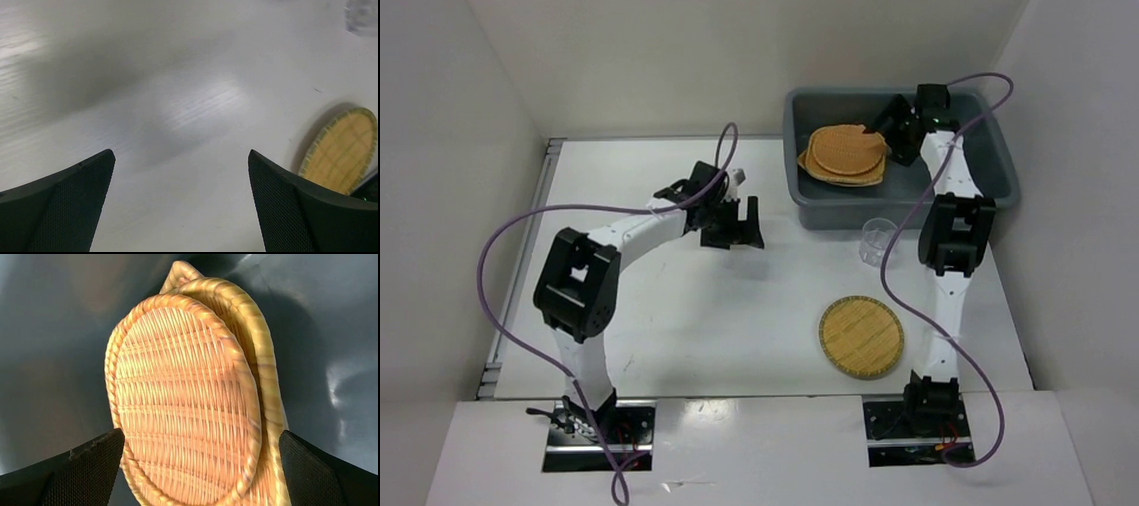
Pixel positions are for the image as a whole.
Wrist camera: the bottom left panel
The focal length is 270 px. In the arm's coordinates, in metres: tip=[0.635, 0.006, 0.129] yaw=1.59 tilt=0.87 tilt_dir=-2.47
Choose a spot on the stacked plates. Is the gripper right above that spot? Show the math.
Stacked plates: pixel (184, 410)
Where the gripper would land: (233, 420)
Error right in the image ≈ -0.051 m
Error up in the image ≈ -0.002 m
Image right, in the arm's axes = (cos(yaw), sin(yaw)) = (cos(1.59), sin(1.59)) = (-0.019, 1.000)
Image up, in the arm's axes = (-sin(yaw), cos(yaw)) = (-1.000, -0.019)
Move = error right × image right + error up × image up = -0.051 × (-0.019, 1.000) + (-0.002) × (-1.000, -0.019) = (0.003, -0.051) m
Goal = tip + move = (0.635, 0.006) + (0.003, -0.051) = (0.638, -0.045) m
Distance to move = √(0.003² + (-0.051)²) = 0.051 m
Lined up (within 0.02 m)? 0.051 ≥ 0.02, so no
